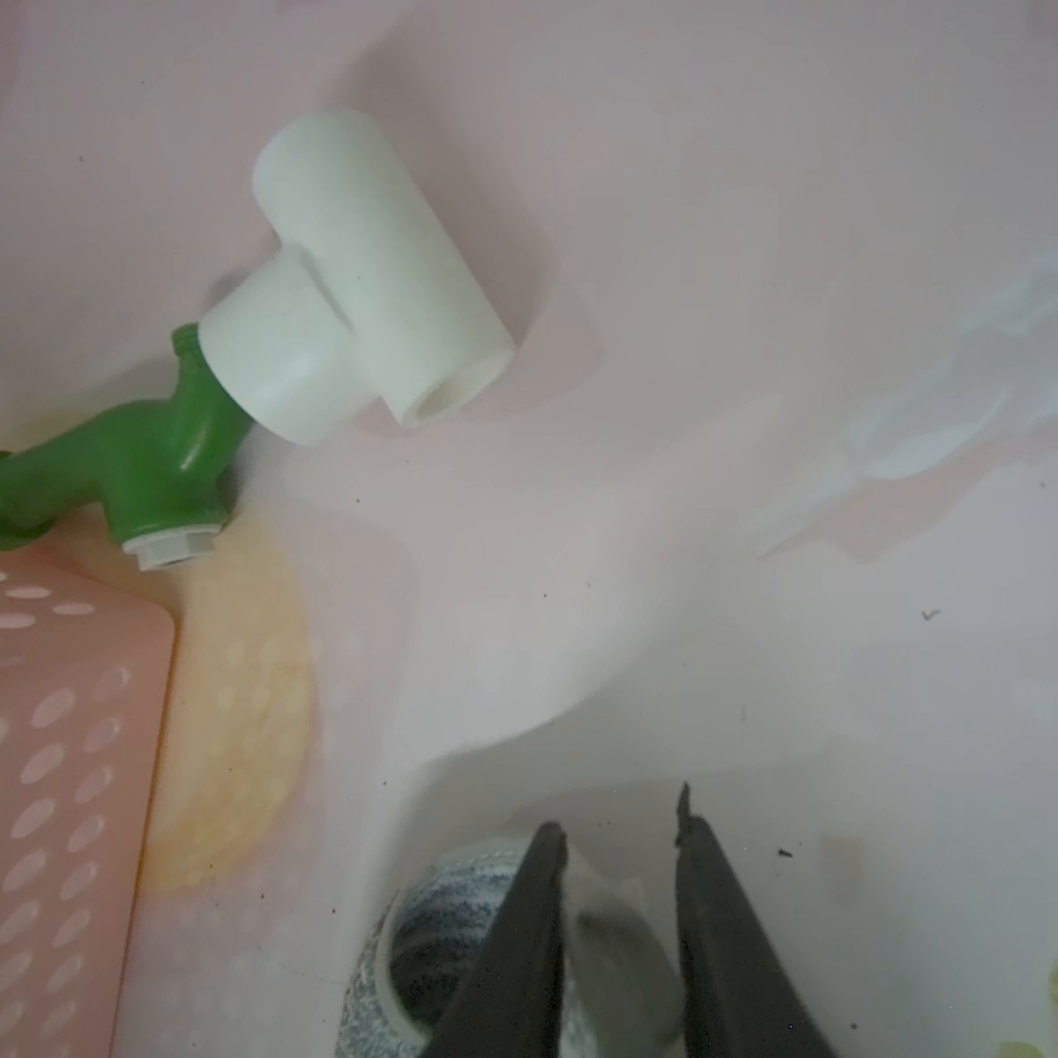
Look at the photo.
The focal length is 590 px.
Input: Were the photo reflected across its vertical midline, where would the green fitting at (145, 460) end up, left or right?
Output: right
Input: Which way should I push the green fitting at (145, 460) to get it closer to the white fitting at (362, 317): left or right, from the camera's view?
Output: right
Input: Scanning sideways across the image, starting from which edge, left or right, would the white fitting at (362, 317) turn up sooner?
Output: left
